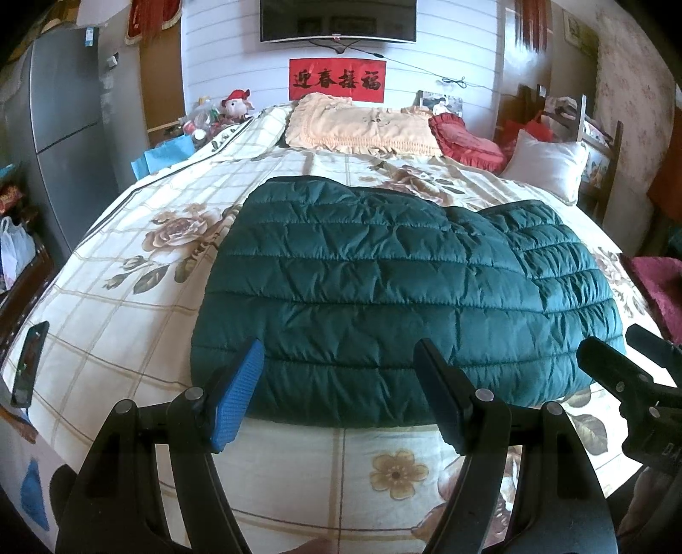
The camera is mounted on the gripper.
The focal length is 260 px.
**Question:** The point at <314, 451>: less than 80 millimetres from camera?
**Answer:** no

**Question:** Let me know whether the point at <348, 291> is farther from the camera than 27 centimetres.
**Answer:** no

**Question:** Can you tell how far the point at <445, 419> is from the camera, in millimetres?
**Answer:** 73 millimetres from the camera.

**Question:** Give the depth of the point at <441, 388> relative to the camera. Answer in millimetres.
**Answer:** About 81 millimetres from the camera.

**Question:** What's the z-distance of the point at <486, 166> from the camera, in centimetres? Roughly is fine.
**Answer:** Looks like 91 centimetres.

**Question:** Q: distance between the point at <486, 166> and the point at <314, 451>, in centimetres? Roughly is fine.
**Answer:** I get 115 centimetres.

